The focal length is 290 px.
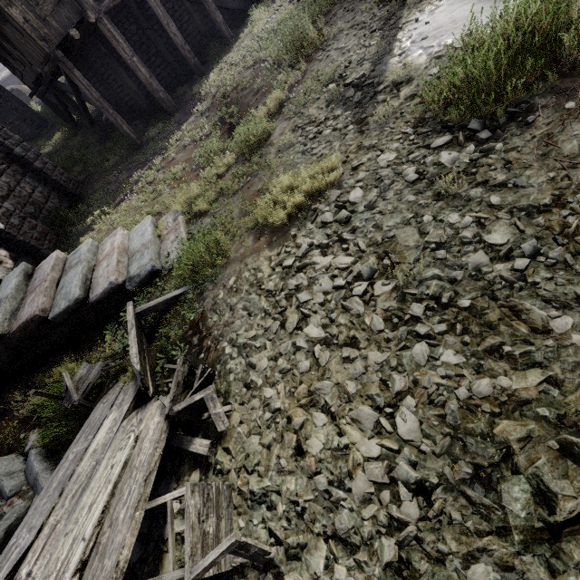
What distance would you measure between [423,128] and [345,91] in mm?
2549

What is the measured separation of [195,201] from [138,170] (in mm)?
6686

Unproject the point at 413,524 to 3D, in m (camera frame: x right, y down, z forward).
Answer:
(0.89, 1.68, 2.08)

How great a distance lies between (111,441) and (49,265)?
17.6ft

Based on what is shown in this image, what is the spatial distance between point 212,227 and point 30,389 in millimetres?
4909

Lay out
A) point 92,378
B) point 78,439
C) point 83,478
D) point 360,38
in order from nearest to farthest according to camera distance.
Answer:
1. point 83,478
2. point 78,439
3. point 92,378
4. point 360,38

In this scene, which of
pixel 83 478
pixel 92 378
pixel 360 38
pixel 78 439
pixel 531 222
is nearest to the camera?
pixel 531 222

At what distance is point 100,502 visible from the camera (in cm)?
274

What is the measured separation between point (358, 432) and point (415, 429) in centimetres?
49

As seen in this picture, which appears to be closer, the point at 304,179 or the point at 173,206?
the point at 304,179

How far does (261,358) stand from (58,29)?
1519 cm

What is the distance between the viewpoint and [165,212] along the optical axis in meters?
8.34

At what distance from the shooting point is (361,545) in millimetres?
2176

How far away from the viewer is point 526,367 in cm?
220

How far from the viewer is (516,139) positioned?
3.25m

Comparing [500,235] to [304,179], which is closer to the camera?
[500,235]

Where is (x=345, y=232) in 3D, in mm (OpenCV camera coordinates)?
(741, -765, 3855)

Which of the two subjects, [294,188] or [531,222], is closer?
[531,222]

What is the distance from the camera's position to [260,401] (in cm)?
326

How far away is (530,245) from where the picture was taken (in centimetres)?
257

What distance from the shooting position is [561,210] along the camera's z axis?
2586mm

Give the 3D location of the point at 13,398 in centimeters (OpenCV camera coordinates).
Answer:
(-540, 211, 566)

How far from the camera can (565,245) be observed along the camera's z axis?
2465 millimetres
